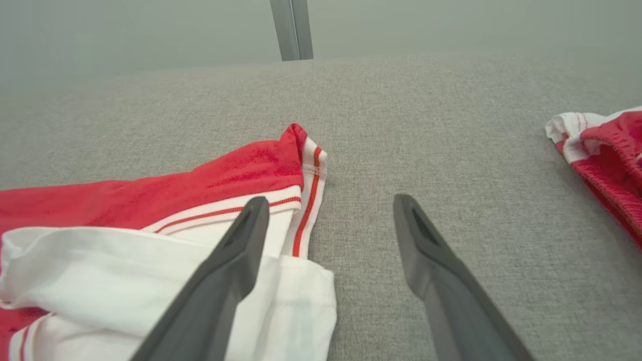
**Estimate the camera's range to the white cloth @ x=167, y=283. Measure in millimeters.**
~138 mm

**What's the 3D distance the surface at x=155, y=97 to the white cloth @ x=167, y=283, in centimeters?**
~25.5 cm

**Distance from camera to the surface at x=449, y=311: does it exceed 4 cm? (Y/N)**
Y

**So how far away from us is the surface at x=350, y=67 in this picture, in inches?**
~13.7 in

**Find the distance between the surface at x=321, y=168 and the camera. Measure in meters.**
~0.200 m

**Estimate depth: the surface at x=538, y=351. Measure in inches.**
~5.1 in

